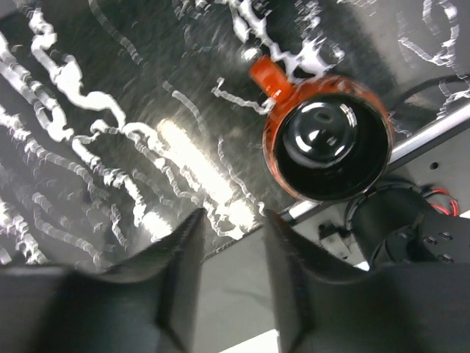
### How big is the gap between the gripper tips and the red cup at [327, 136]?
Close to 4.3 inches.

